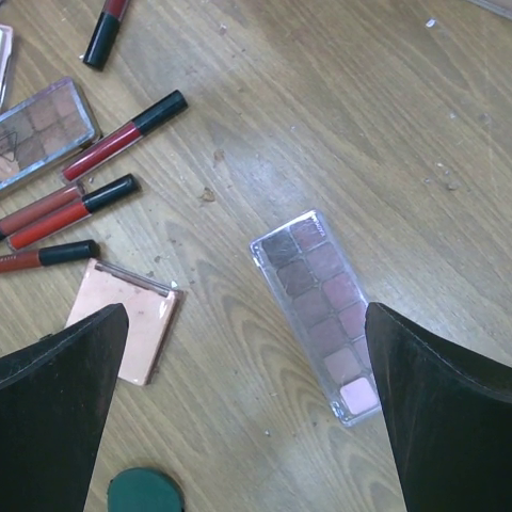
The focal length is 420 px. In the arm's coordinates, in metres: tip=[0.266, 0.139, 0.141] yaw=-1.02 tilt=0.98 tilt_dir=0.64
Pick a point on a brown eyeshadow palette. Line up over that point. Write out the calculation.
Brown eyeshadow palette: pixel (312, 277)
Going straight down, the gripper lands at: (276, 308)
Offset right in the picture ≈ 0.023 m
Offset up in the picture ≈ 0.020 m
Picture right, in the arm's axes = (cos(yaw), sin(yaw)) = (cos(-1.02), sin(-1.02)) = (0.523, -0.852)
Picture up, in the arm's axes = (-sin(yaw), cos(yaw)) = (0.852, 0.523)
Move = offset right × picture right + offset up × picture up = 0.023 × (0.523, -0.852) + 0.020 × (0.852, 0.523) = (0.029, -0.009) m
Target = tip + move = (0.266, 0.139) + (0.029, -0.009) = (0.295, 0.130) m
Length of the move = √(0.029² + (-0.009)²) = 0.030 m
Lined up to begin with (within 0.02 m)? 0.030 ≥ 0.02, so no
